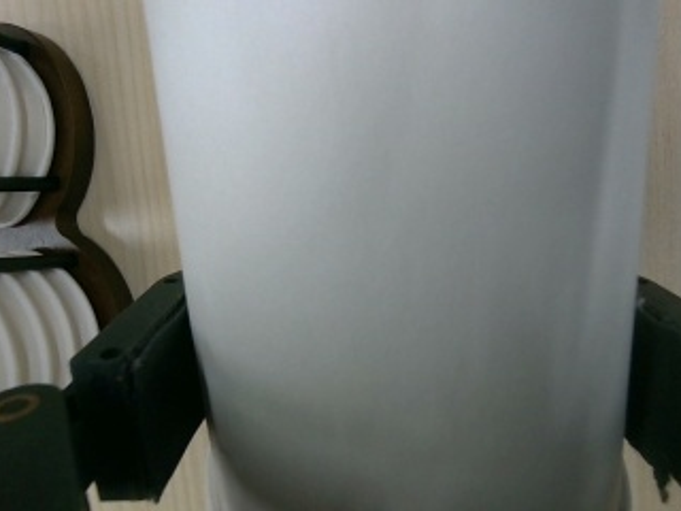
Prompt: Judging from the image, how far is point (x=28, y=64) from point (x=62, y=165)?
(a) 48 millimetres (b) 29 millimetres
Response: a

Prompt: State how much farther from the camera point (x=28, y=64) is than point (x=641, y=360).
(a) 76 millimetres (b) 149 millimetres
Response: b

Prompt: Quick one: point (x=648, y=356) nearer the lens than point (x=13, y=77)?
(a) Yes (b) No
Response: a

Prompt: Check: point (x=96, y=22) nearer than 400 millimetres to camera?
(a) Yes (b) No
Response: a

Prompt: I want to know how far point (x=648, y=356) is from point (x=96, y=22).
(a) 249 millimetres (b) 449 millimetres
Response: a

